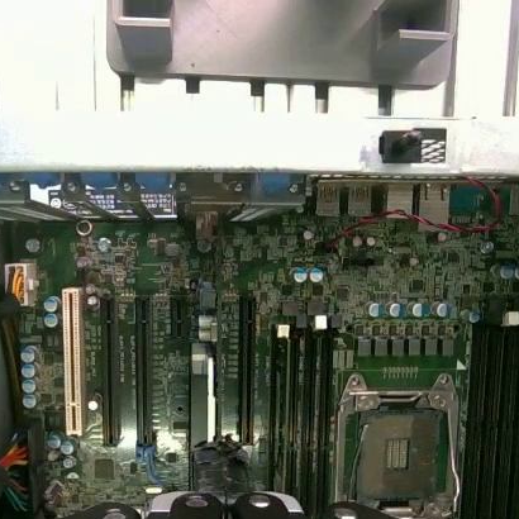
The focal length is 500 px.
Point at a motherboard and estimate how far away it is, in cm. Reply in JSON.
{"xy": [287, 351], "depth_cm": 27.3}
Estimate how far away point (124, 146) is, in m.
0.14
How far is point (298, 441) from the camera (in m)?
0.31
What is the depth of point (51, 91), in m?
0.30
